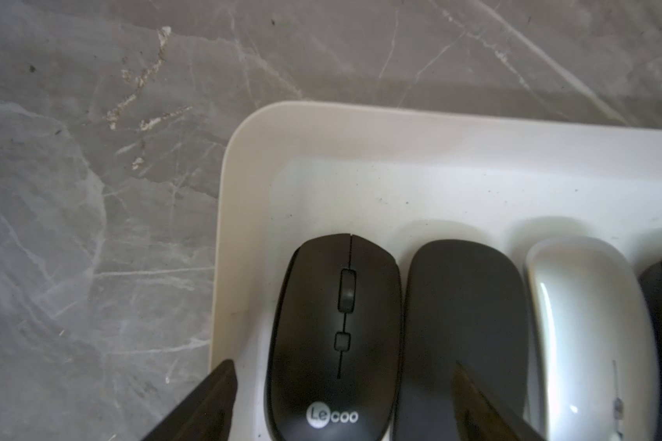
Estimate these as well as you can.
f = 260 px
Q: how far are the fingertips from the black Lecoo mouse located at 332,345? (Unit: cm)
roughly 1.4 centimeters
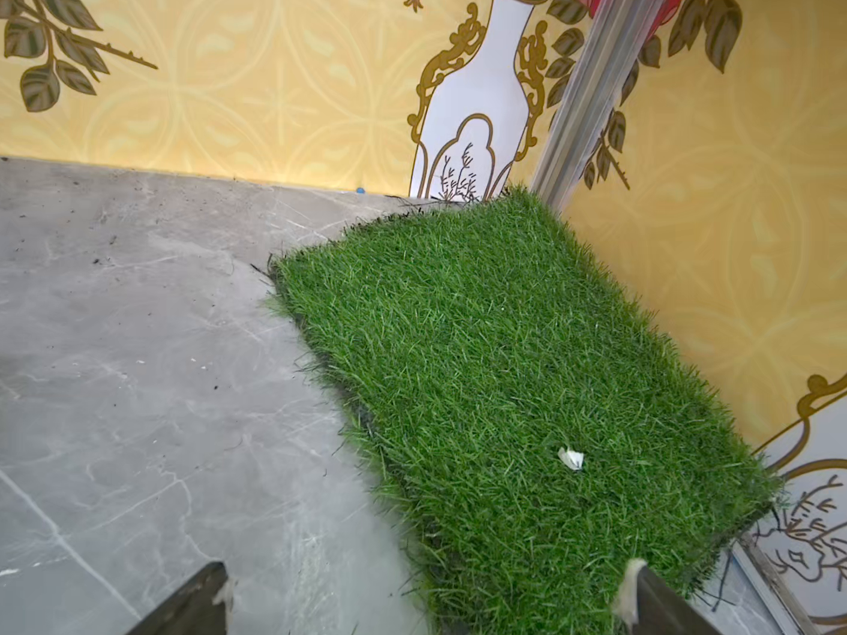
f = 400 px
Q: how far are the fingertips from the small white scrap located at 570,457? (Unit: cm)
roughly 18.0 centimeters
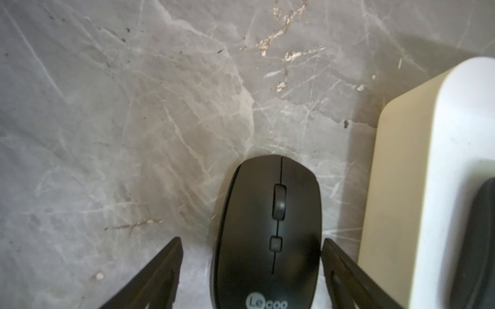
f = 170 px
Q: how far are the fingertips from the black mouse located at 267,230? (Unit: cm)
roughly 1.7 centimeters
